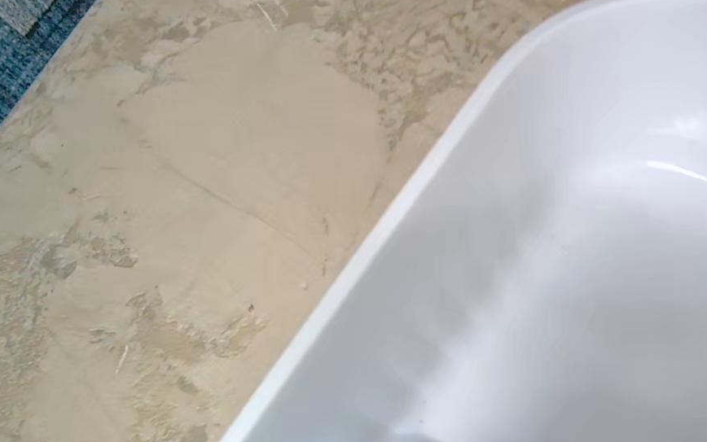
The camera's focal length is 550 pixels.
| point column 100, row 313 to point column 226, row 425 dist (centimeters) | 9.2 |
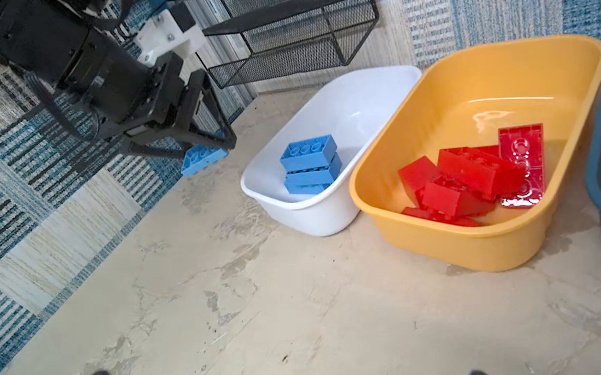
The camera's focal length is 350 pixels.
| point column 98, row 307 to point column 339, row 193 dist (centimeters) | 41.7 |
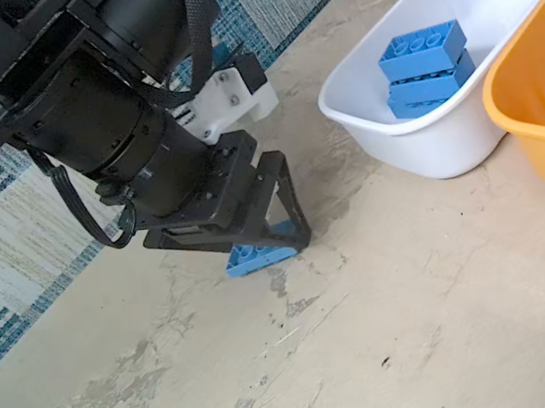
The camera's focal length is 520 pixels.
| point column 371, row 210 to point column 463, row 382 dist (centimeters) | 16.4 |
